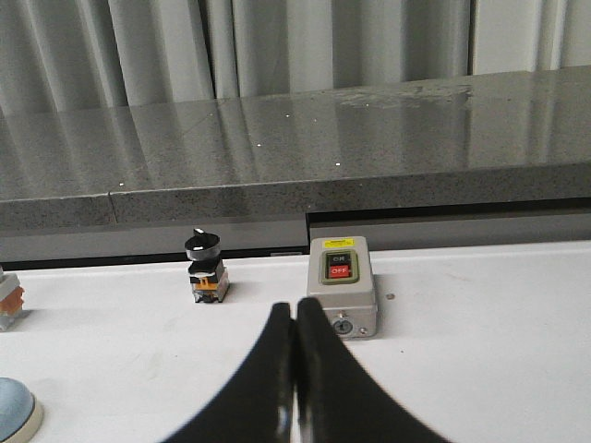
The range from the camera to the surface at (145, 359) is 399 mm.
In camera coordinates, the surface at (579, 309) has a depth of 401 mm.
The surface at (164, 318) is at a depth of 451 mm.
